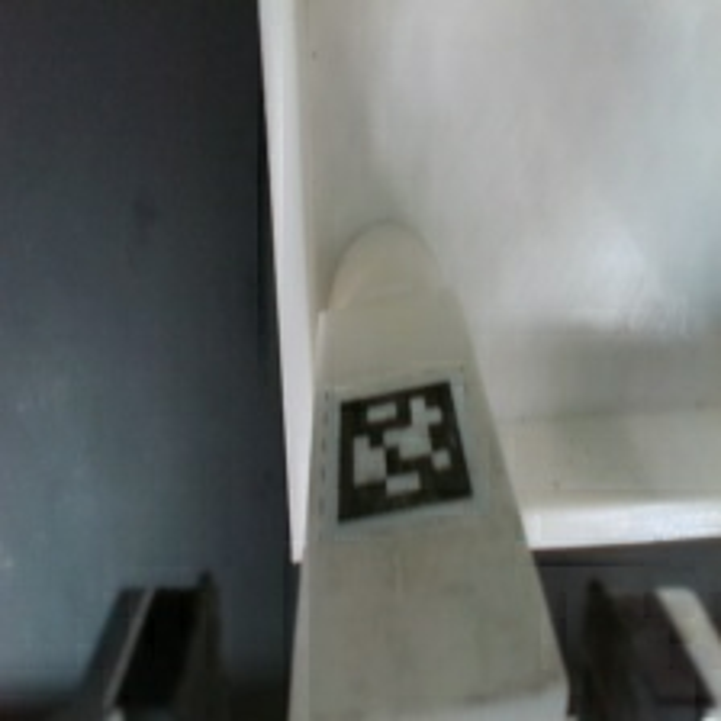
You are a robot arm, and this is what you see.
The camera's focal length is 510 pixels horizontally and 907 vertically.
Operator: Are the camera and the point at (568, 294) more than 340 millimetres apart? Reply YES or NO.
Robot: NO
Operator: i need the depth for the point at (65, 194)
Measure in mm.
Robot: 134 millimetres
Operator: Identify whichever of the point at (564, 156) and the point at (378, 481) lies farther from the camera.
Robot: the point at (564, 156)
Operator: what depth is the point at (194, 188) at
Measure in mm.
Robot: 135 millimetres
